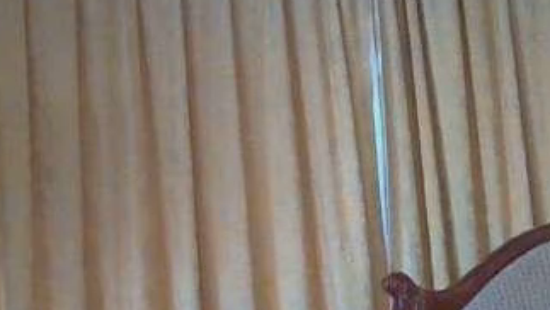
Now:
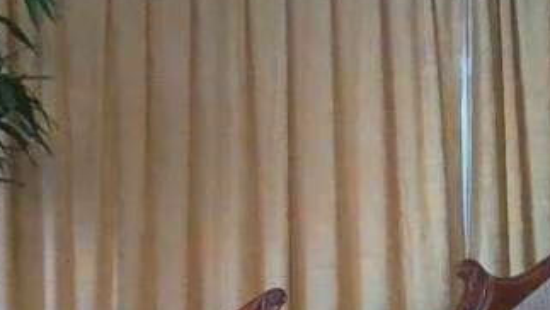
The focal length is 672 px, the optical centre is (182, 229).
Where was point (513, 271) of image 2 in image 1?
[438, 285]
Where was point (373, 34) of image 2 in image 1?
[277, 32]
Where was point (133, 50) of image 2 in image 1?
[11, 54]
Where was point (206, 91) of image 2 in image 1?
[97, 98]
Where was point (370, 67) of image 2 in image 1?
[275, 67]
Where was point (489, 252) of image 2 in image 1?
[412, 265]
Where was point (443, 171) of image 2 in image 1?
[359, 177]
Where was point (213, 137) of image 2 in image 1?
[108, 149]
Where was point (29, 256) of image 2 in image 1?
out of view
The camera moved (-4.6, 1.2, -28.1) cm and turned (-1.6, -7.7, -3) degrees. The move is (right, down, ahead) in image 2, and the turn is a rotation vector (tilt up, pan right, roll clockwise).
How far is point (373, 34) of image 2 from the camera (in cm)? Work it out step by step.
In image 1: (277, 32)
Lens distortion: small
With the camera's turn undone = (277, 32) rotated by (1.6, 7.7, 3) degrees = (384, 13)
Parallax in y = 13 - 34 = -21 px
Pixels from centre = 13 - 229 = -216 px
Depth = (focal length × move down - pixels from centre × move ahead) / parallax = (672 × 1.2 - (-216) × (-28.1)) / (-21) = (806.4 - 6069.6) / (-21) = -5263.2 / (-21) = 250.6 cm
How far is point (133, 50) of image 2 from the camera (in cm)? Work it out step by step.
In image 1: (11, 54)
Lens distortion: small
With the camera's turn undone = (11, 54) rotated by (1.6, 7.7, 3) degrees = (113, 32)
Parallax in x = 113 - 133 = -20 px
Pixels from centre = 113 - 182 = -69 px
Depth = (focal length × move right - pixels from centre × move ahead) / parallax = (672 × (-4.6) - (-69) × (-28.1)) / (-20) = (-3091.2 - 1938.9) / (-20) = -5030.1 / (-20) = 251.5 cm
